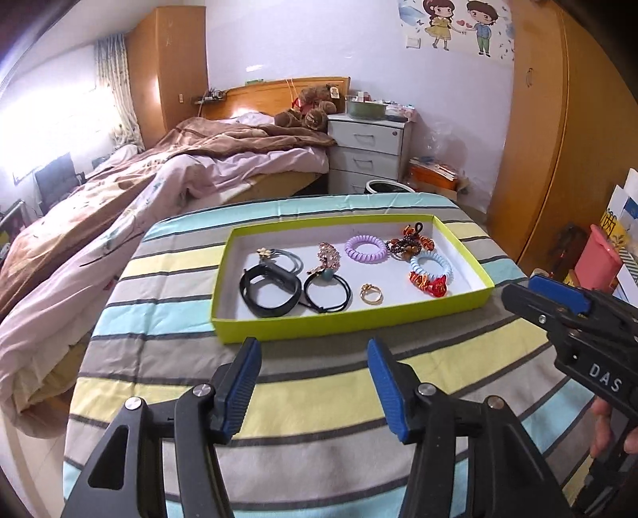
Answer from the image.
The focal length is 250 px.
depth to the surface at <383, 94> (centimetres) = 121.1
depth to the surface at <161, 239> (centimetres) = 34.4
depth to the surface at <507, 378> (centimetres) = 16.5
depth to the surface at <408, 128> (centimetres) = 107.8
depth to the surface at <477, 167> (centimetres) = 120.9
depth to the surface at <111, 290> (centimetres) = 46.1
